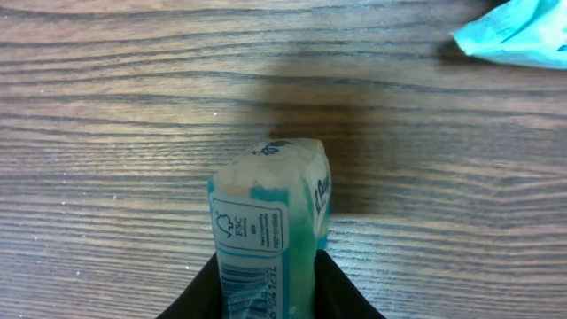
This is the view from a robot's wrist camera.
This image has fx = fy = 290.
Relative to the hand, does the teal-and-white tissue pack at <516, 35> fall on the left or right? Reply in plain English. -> To line up with the teal-and-white tissue pack at <516, 35>, the gripper must shift right.
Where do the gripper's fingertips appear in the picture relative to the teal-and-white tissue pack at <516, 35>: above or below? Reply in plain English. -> The gripper's fingertips appear below the teal-and-white tissue pack at <516, 35> in the picture.
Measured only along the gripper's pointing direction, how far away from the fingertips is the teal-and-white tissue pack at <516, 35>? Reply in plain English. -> Along the tool axis, the teal-and-white tissue pack at <516, 35> sits beyond the tool tip by 0.5 cm.
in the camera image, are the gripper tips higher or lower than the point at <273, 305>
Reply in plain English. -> The gripper tips are higher in the camera image.
